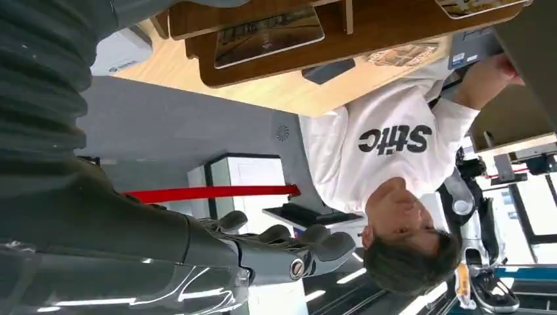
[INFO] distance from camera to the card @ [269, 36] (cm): 14.6
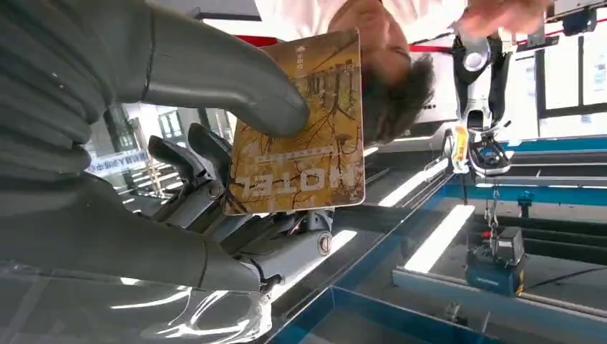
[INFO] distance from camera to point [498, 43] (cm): 150.6
